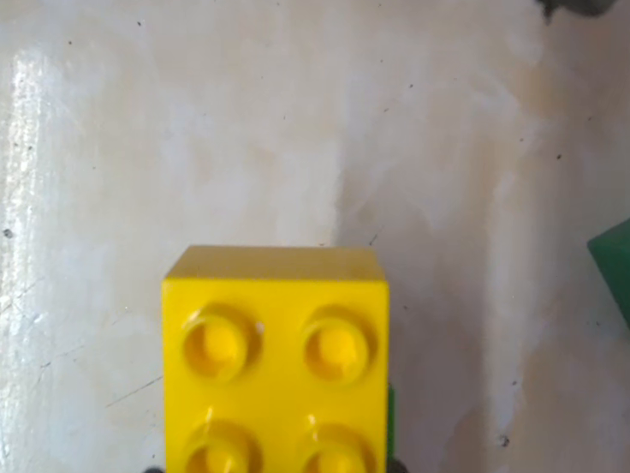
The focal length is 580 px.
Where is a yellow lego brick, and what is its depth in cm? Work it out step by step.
Position in the image: (276, 317)
Endpoints: (165, 435), (385, 439)
Span in the image = sqrt((385 - 165)^2 + (439 - 435)^2) = 220 px
Physical span: about 3.1 cm
Depth = focal length * physical span / span in the image = 580 * 3.1 / 220 = 8.2 cm
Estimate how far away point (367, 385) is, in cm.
7.9
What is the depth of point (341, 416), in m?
0.08
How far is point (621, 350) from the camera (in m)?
0.17
